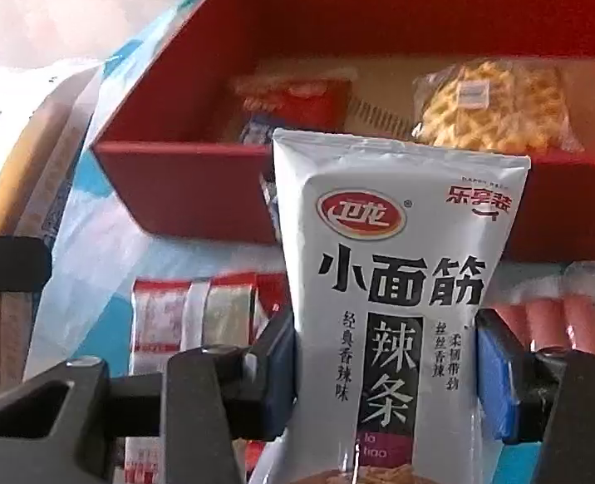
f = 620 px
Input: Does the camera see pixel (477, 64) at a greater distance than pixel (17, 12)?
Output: No.
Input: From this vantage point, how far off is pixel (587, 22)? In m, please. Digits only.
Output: 0.346
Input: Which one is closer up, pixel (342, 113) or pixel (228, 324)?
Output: pixel (228, 324)
